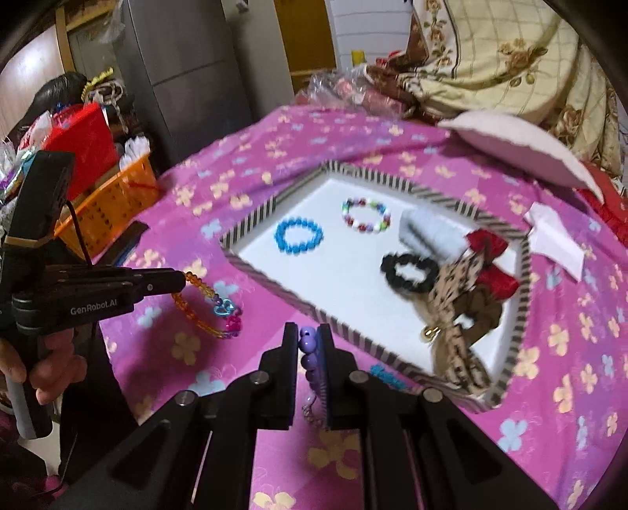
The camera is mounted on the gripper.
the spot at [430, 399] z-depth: 0.062 m.
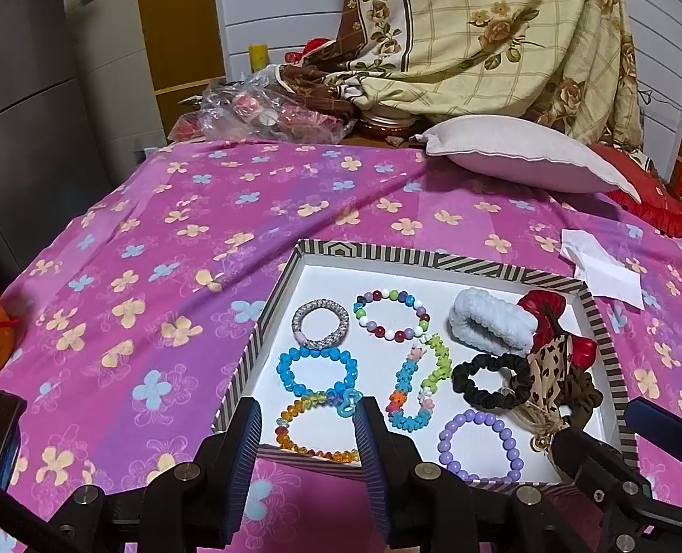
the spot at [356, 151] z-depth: 0.692 m.
